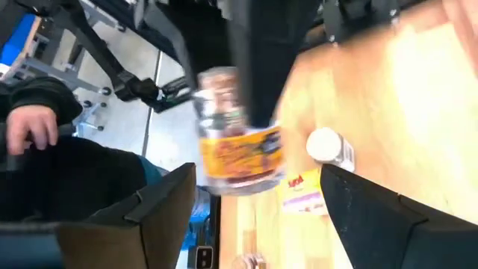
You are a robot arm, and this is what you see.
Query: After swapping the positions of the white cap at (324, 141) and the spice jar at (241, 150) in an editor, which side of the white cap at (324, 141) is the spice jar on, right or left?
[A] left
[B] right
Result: [B] right
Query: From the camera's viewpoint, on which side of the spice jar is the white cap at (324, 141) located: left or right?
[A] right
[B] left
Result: [A] right
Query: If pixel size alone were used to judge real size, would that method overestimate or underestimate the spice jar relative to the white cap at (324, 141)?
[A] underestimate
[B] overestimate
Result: [B] overestimate
